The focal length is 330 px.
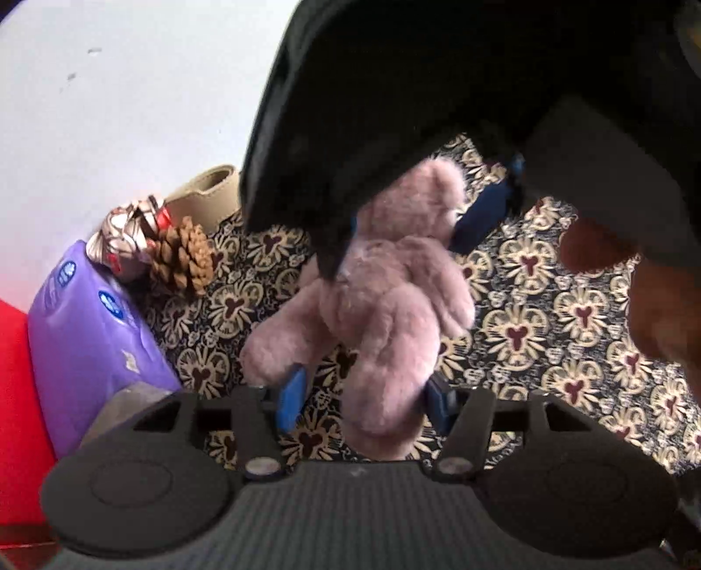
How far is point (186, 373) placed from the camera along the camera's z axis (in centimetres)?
20.0

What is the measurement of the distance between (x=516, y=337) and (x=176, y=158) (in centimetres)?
28.1

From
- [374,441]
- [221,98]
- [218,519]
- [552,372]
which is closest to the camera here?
[218,519]

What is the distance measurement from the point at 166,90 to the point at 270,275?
0.536ft

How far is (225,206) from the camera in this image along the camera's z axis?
0.793 ft

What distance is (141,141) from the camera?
184 mm

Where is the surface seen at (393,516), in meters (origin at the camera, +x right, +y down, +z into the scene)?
(0.006, 0.038, 0.046)

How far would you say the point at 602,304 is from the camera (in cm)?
17.6

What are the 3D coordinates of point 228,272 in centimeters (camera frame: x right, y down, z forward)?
(-9.9, -1.6, 23.0)

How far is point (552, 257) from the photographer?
19.7 cm

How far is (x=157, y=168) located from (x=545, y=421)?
0.286 meters

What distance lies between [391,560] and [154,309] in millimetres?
259

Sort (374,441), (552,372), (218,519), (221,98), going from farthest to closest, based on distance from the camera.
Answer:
(221,98)
(552,372)
(374,441)
(218,519)

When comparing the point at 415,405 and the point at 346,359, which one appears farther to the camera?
the point at 346,359

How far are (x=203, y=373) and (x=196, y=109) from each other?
0.198 metres

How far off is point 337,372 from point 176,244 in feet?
0.490

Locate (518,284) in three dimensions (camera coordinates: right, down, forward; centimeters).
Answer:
(10.2, -0.6, 19.4)

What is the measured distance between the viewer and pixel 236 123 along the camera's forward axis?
23.4 centimetres

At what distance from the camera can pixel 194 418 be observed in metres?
0.077

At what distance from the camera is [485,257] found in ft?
0.674

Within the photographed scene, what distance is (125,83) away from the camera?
14.3 centimetres

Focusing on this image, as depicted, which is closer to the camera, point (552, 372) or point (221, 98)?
point (552, 372)

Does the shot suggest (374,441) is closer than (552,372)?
Yes
